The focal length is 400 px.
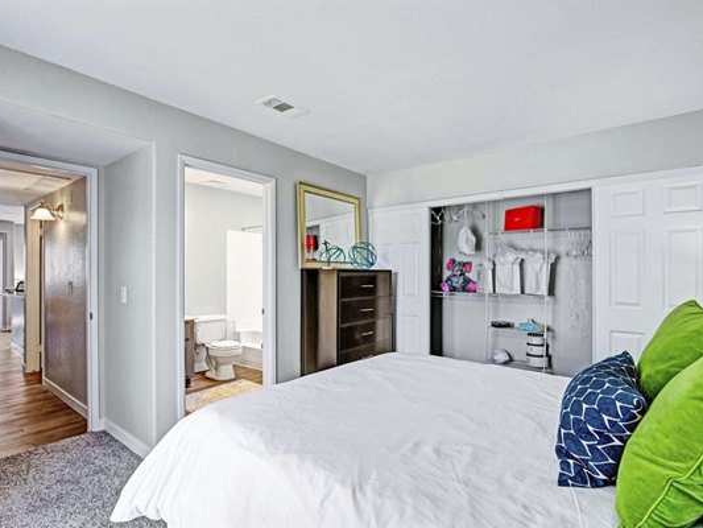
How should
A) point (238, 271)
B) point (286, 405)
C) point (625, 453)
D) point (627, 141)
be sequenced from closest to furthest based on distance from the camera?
point (625, 453) < point (286, 405) < point (627, 141) < point (238, 271)

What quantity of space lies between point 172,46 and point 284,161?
1675 mm

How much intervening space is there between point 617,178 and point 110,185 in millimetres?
4109

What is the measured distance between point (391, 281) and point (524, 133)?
1.99 metres

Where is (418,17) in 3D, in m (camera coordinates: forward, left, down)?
(1.91, -0.32, -1.16)

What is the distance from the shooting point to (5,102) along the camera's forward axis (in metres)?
2.17

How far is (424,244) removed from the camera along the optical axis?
446 cm

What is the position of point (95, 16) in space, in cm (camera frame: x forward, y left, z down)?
(191, 121, -117)

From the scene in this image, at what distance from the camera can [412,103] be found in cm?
288

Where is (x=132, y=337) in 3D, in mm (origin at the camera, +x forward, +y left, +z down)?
(3005, 1624, 543)

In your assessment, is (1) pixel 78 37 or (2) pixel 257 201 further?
(2) pixel 257 201

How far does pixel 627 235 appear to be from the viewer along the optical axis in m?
3.24

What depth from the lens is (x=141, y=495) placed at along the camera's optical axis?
160 centimetres

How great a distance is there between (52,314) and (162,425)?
8.01ft

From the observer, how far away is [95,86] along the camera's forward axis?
2506 mm

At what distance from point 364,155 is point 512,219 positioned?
1.62m

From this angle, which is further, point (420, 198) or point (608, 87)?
point (420, 198)

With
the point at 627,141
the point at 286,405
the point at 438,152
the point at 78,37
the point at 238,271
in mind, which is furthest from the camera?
the point at 238,271

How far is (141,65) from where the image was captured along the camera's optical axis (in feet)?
7.73

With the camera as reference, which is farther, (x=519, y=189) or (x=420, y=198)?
(x=420, y=198)

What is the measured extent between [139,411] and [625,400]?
2.99 metres

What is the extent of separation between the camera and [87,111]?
247 cm

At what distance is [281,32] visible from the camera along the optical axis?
2.04m
